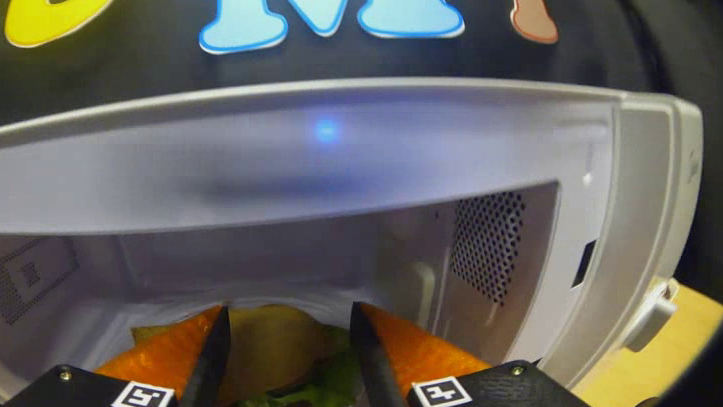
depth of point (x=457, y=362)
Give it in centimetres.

approx. 9.7 centimetres

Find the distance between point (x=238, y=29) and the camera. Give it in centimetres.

approx. 32.7 centimetres

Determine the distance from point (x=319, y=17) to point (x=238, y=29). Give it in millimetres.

approx. 103 millimetres

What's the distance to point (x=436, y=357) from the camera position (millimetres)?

approx. 101 millimetres

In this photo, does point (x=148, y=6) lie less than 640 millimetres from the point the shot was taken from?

yes

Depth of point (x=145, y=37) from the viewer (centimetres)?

approx. 30.0 centimetres

